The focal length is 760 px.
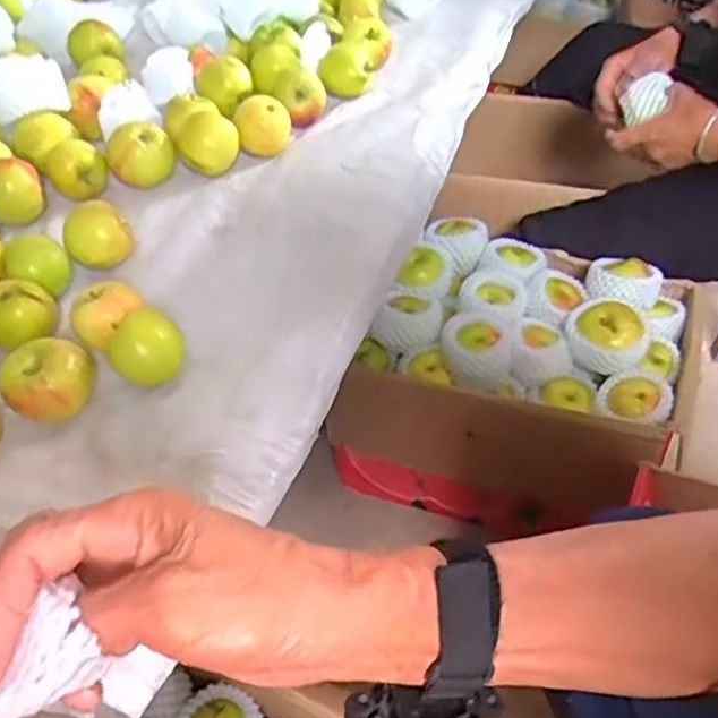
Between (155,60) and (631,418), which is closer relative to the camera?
(631,418)

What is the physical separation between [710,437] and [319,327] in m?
0.667

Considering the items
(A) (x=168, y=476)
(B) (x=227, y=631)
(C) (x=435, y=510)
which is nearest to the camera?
(B) (x=227, y=631)

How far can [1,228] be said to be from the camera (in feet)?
2.562

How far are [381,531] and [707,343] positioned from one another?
61.5cm

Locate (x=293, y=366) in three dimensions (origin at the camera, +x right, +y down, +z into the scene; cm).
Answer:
(-5.3, 0.6, 62.1)

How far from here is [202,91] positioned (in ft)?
2.956

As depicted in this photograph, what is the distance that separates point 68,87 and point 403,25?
1.489 ft

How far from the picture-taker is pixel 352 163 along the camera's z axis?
2.673ft

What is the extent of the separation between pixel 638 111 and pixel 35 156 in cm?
67.5

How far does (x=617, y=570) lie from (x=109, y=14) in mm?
1055

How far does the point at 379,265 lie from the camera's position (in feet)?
2.282

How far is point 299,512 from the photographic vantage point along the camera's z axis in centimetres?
102.4

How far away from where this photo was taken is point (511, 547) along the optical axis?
31.8cm

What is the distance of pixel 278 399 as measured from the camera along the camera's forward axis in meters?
0.591

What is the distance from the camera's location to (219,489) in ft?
1.704

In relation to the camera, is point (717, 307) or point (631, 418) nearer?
point (631, 418)

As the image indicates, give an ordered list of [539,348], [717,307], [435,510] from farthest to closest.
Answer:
[717,307] > [435,510] > [539,348]

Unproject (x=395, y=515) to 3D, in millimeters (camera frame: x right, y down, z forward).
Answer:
(49, 209, 999)

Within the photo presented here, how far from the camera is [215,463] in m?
0.539

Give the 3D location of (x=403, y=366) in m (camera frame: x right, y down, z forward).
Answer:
(0.052, 0.009, 0.877)

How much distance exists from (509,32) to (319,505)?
68.5cm

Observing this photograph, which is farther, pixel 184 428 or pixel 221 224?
pixel 221 224
